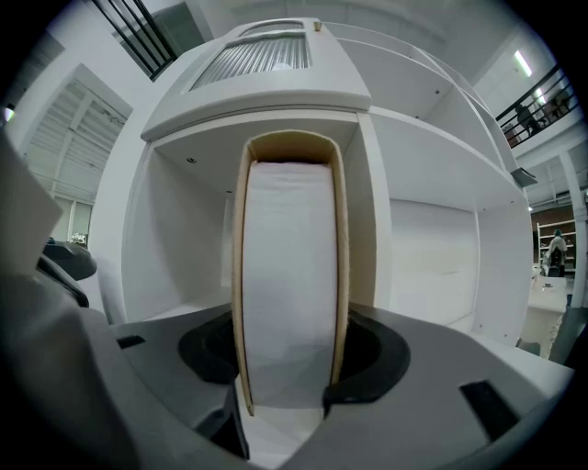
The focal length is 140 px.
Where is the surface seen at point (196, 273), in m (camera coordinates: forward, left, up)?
(0.229, 0.186, -0.077)

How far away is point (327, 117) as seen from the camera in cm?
11.2

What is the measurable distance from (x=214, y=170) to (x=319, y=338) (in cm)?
25.8

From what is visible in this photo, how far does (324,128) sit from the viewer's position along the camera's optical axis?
12.4cm

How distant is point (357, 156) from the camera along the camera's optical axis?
0.12 metres

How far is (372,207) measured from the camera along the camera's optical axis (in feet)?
0.33

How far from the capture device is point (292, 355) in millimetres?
64

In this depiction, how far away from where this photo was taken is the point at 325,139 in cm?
7.5

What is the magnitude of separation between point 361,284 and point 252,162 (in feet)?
0.42

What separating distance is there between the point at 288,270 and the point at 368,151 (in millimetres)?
120

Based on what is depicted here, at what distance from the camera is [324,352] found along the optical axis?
6.4 centimetres

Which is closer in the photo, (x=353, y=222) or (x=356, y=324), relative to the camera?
(x=356, y=324)

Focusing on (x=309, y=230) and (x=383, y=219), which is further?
(x=383, y=219)

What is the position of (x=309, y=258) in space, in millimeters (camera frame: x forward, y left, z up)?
(73, -8, -13)

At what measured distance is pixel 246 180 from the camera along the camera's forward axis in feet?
0.25

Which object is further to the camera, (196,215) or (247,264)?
(196,215)

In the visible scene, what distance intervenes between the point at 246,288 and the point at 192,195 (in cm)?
23.5

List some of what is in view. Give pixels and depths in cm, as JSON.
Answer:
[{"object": "book", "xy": [288, 274], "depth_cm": 7.0}]
